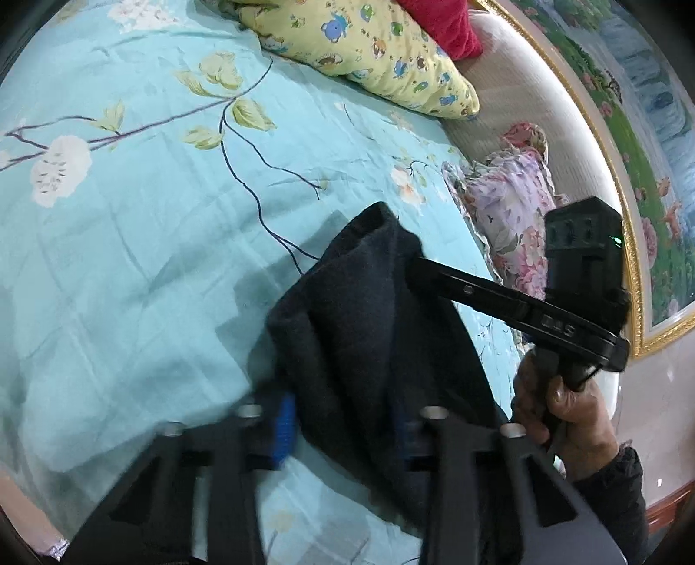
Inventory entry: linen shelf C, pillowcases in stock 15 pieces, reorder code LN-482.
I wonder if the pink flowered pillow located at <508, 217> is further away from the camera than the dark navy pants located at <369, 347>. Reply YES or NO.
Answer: YES.
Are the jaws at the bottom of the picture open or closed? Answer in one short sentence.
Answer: The jaws look open, with a gap between them.
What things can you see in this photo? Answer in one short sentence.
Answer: I can see a dark folded garment on a turquoise flowered bedsheet, some pillows, a gold-framed picture, a hand holding a black device, and black gripper jaws.
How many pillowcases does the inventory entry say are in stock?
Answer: 15 pieces
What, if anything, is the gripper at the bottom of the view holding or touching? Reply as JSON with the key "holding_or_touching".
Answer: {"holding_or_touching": "dark folded garment"}
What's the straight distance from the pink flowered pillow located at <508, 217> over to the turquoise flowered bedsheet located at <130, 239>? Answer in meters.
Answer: ~0.528 m.
